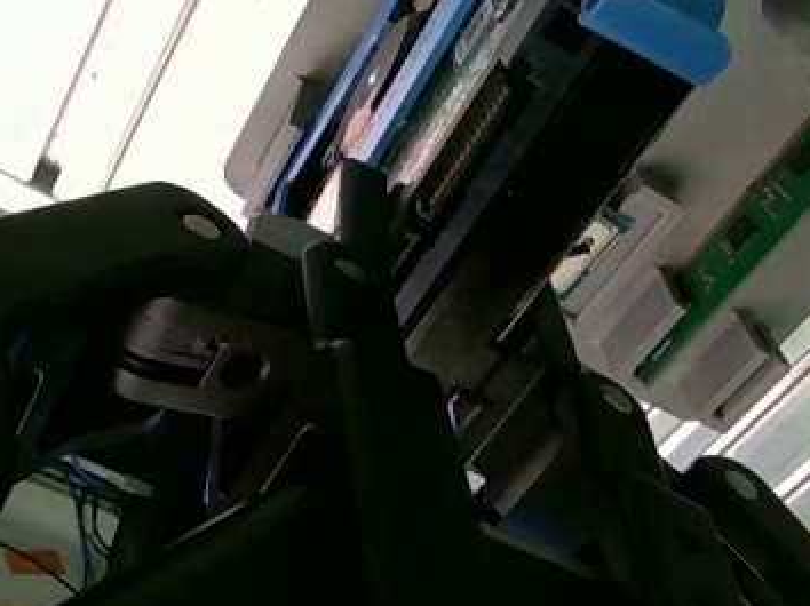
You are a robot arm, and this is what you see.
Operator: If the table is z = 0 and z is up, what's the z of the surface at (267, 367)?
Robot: Its height is 19.6cm.
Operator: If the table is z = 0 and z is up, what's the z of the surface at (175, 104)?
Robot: It's 0.0cm up.
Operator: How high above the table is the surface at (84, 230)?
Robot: It's 19.7cm up.
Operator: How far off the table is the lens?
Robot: It's 28.4cm up.
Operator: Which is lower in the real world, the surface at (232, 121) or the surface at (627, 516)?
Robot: It's the surface at (232, 121).
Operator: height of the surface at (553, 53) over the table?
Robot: Its height is 16.4cm.
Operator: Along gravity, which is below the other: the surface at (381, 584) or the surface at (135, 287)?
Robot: It's the surface at (135, 287).
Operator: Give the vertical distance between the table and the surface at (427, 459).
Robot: It's 21.8cm up.
